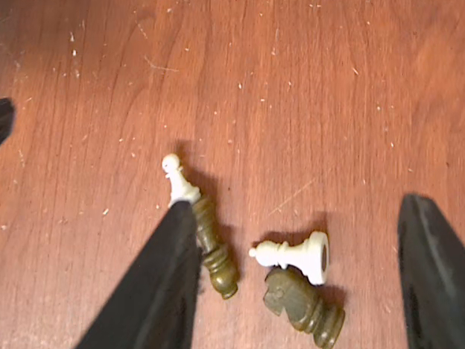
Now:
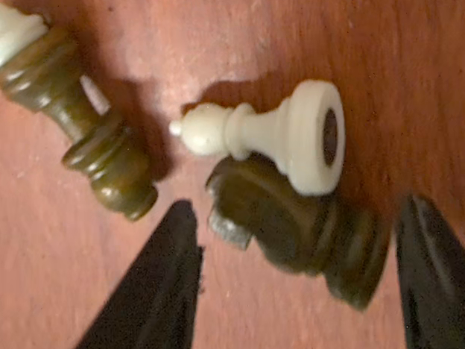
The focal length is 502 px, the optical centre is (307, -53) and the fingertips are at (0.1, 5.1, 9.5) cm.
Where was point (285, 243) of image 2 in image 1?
[298, 315]
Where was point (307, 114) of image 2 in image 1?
[316, 246]
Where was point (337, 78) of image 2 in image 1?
[327, 233]
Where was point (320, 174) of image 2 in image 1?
[320, 275]
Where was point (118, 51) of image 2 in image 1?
[227, 210]
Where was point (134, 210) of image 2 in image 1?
[227, 292]
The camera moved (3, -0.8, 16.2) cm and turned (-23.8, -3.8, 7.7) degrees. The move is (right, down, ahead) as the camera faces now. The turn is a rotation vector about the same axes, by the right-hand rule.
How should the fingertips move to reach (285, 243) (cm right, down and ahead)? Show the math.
Match in image 1: (298, 315)
Lens distortion: small, but non-square pixels can throw off triangulation
Depth by eye ≈ 9.6 cm
Right of the camera ≈ -0.4 cm
Down from the camera ≈ 5.3 cm
From the fingertips = (right, down, depth) - fingertips = (-0.4, 5.3, 9.6) - (0.1, 5.1, 9.5) = (-0.5, 0.2, 0.1) cm
Between the fingers? yes
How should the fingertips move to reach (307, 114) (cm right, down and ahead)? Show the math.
Match in image 1: (316, 246)
Lens distortion: small, but non-square pixels can throw off triangulation
Depth by eye ≈ 9.4 cm
Right of the camera ≈ 0.0 cm
Down from the camera ≈ 2.9 cm
From the fingertips = (right, down, depth) - fingertips = (0.0, 2.9, 9.4) - (0.1, 5.1, 9.5) = (-0.1, -2.2, -0.1) cm
Between the fingers? no
